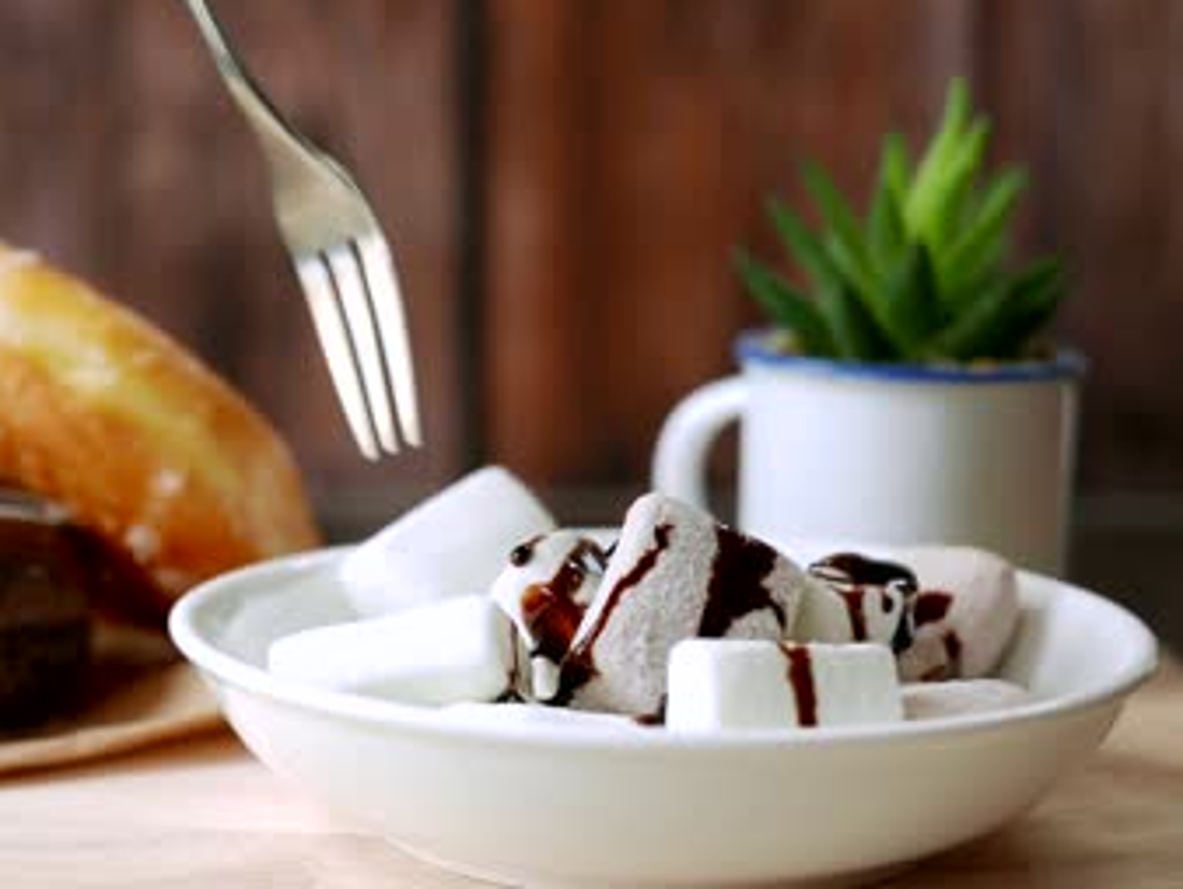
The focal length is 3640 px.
**Camera-to-succulent plant @ (x=911, y=260) range (mm)?**
~739 millimeters

**Tell which is farther away: the glazed donut @ (x=47, y=407) or the marshmallow @ (x=407, y=656).**
the glazed donut

**Let me know whether the bowl rim is farther from the camera than 200 millimeters. (yes/no)**
yes

**Please tell me the depth of pixel (x=607, y=232) as seen from the camera. Measure in mm.**
~1012 millimeters

**nearer the camera? pixel (x=729, y=218) or the white enamel mug**
the white enamel mug

**Is it pixel (x=747, y=176) or pixel (x=99, y=463) that's farther from the camera?**
pixel (x=747, y=176)

